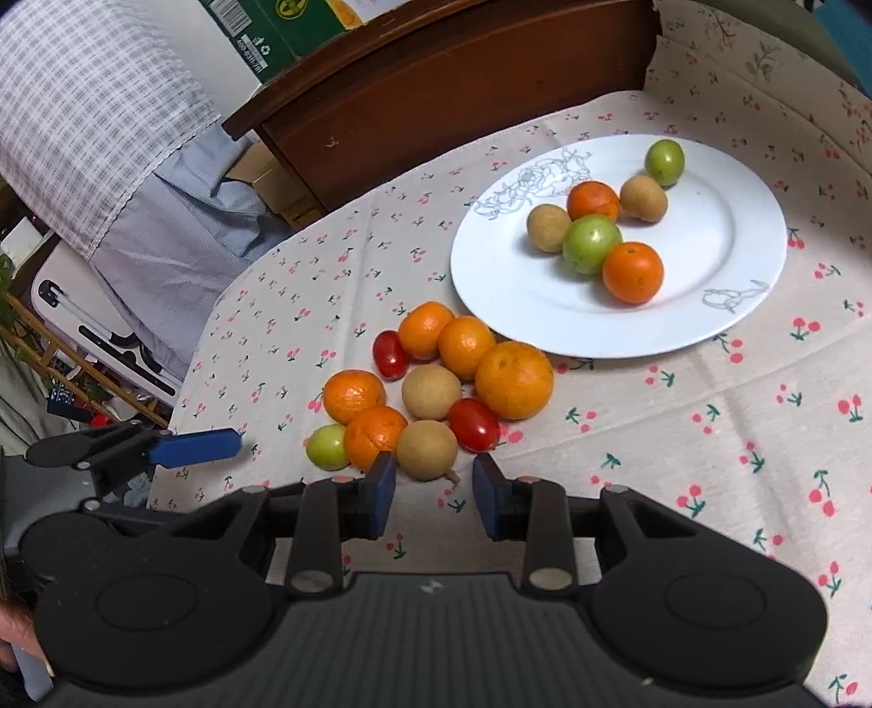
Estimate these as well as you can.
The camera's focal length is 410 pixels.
Q: For a narrow frame that holds only half the photo, left or right, which half should go in so the green fruit at (592, 237) is included?
A: Right.
Q: Starting from the centre of the picture, which direction leads toward the green fruit at (592, 237), left or right?
A: Right.
Q: In a NumPy image array indexed as img[row, col] with row 0 at the top, is the row index of the green fruit at (592, 237) smaller than that of the orange fruit at (513, 377)?
A: Yes.
Q: If you slide a card upward over the picture from the bottom, which of the orange fruit at (513, 377) or the green fruit at (592, 237) disappears later?
A: The green fruit.
